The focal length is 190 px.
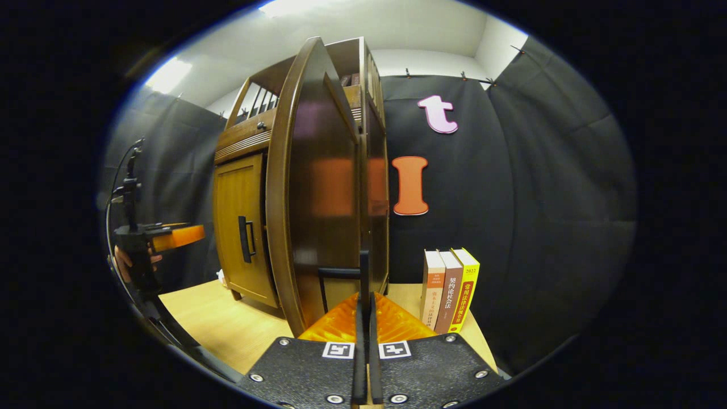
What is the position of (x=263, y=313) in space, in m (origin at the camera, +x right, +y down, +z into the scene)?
(-0.372, 0.436, 0.483)

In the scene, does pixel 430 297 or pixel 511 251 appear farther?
pixel 511 251

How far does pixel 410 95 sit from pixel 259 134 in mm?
902

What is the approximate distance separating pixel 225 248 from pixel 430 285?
26.15 inches

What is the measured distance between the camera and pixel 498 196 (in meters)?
0.749

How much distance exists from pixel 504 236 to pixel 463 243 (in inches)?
9.50

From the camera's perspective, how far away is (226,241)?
1.599ft

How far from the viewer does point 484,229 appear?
2.543ft

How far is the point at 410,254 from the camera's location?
88.0 cm

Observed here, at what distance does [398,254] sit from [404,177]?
0.440 m

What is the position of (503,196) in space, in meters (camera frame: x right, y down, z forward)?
(0.715, -0.075, 0.738)

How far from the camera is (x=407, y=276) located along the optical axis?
2.888ft

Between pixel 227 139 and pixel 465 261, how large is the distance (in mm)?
876

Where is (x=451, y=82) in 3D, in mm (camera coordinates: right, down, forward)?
(563, -928, 800)

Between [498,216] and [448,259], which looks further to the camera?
[498,216]

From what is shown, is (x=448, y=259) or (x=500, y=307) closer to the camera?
(x=448, y=259)

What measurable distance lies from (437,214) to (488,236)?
31.2 cm

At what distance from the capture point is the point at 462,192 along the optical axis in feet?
2.667

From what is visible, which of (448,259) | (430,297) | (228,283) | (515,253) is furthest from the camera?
(515,253)

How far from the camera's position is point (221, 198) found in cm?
48.5

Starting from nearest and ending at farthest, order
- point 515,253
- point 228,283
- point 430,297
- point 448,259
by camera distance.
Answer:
1. point 430,297
2. point 448,259
3. point 228,283
4. point 515,253

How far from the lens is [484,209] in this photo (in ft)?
2.549

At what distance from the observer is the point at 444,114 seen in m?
0.821
